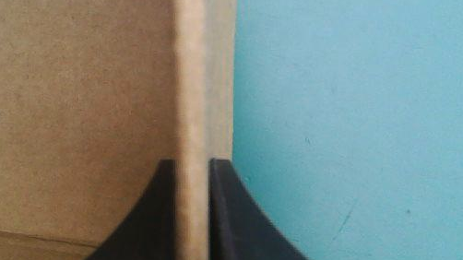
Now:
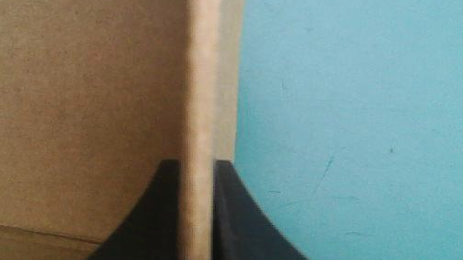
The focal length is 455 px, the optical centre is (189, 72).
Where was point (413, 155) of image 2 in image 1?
[429, 218]
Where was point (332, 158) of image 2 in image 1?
[349, 213]
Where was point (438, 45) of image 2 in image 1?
[456, 114]
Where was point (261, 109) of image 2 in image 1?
[284, 159]
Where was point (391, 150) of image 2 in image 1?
[408, 211]
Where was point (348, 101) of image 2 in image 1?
[367, 160]
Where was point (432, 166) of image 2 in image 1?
[448, 231]
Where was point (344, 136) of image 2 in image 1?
[362, 193]
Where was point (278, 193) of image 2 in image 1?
[296, 241]
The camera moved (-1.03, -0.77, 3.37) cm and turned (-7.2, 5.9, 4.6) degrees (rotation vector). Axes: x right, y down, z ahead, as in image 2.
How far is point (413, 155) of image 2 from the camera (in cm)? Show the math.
Same point in image 1: (429, 218)
Lens distortion: small
Corrected for the turn = (429, 218) rotated by (7.2, -5.9, -4.6) degrees = (374, 136)
Parallax in x = 374 - 413 = -39 px
Pixels from centre = 374 - 189 = 185 px
Depth = (focal length * move right - pixels from centre * move ahead) / parallax = (455 * (-1.03) - 185 * 3.37) / (-39) = (-468.65 - 623.45) / (-39) = -1092.1 / (-39) = 28.0 cm
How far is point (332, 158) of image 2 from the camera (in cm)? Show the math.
Same point in image 1: (349, 213)
Lens distortion: small
Corrected for the turn = (349, 213) rotated by (7.2, -5.9, -4.6) degrees = (302, 139)
Parallax in x = 302 - 332 = -30 px
Pixels from centre = 302 - 189 = 113 px
Depth = (focal length * move right - pixels from centre * move ahead) / parallax = (455 * (-1.03) - 113 * 3.37) / (-30) = (-468.65 - 380.81) / (-30) = -849.46 / (-30) = 28.3 cm
